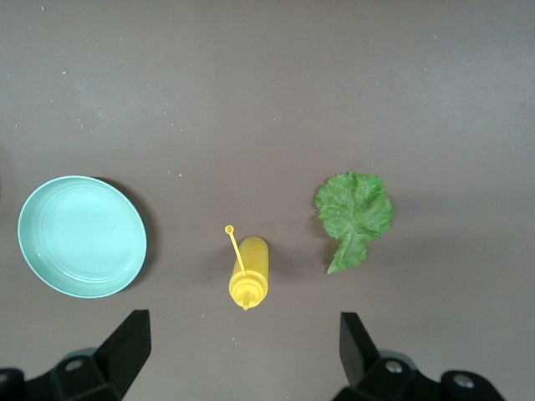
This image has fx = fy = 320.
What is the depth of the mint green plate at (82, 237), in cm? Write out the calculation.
Actual size ≈ 19.6 cm
Edge pixels: (18, 237), (145, 237)
Apparent size = 145 - 18 = 127 px
Distance = focal length · actual size / apparent size = 320 · 19.6 / 127 = 49.4 cm
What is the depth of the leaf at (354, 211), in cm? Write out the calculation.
Actual size ≈ 14.4 cm
Edge pixels: (348, 173), (363, 260)
Apparent size = √((363 - 348)² + (260 - 173)²) = 88 px
Distance = focal length · actual size / apparent size = 320 · 14.4 / 88 = 52.4 cm
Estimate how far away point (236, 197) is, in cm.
51.0
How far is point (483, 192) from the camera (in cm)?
50.8
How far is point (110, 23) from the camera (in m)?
0.461
